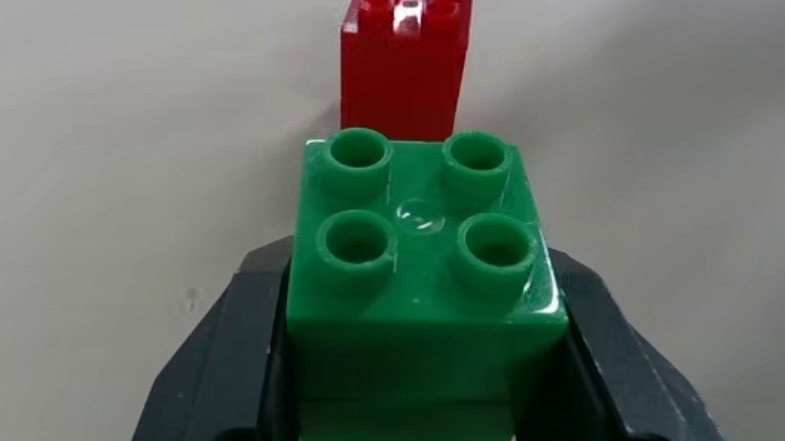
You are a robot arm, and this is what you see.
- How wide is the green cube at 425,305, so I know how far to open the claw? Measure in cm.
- approximately 3.2 cm
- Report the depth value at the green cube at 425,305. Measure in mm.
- approximately 68 mm
